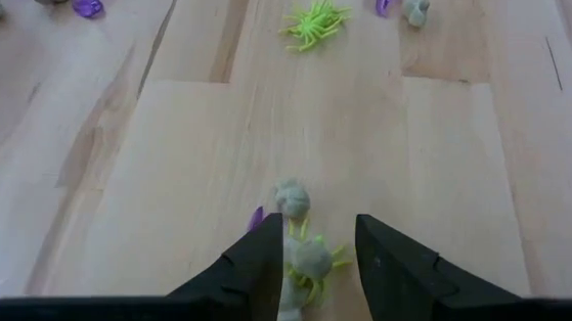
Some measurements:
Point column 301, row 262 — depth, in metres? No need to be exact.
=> Approximately 0.12 m.
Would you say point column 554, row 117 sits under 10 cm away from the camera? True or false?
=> False.
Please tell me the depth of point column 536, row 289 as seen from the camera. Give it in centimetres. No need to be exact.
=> Approximately 12 cm.
